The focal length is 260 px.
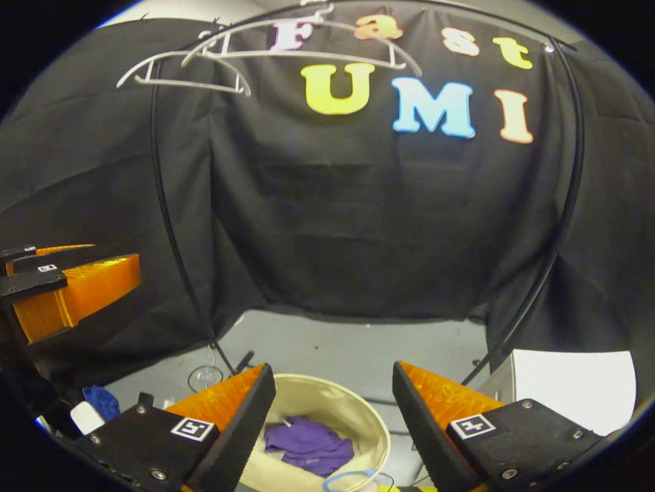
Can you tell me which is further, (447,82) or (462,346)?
(462,346)

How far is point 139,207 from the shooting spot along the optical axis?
0.703 m

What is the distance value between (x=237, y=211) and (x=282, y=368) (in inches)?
32.22

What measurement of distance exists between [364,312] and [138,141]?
4.332 feet

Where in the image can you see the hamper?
[331,402]

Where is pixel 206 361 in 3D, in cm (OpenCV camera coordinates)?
(-54.7, 57.8, 90.5)

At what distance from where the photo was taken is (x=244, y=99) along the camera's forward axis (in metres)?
0.910

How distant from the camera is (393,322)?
1197 mm

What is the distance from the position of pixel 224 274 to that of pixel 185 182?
541mm

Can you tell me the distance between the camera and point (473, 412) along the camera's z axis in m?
0.071

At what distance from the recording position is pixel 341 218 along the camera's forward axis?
1.031 metres

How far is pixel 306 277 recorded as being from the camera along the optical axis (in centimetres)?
116.0

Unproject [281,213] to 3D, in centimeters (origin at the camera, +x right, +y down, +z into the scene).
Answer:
(-20.1, -16.2, 106.4)

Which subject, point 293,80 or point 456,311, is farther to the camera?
point 456,311

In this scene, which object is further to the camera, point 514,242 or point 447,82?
point 514,242

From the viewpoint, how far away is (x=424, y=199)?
935 mm

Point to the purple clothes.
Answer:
(308, 445)

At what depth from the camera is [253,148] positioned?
986 millimetres

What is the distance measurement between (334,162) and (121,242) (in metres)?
0.881
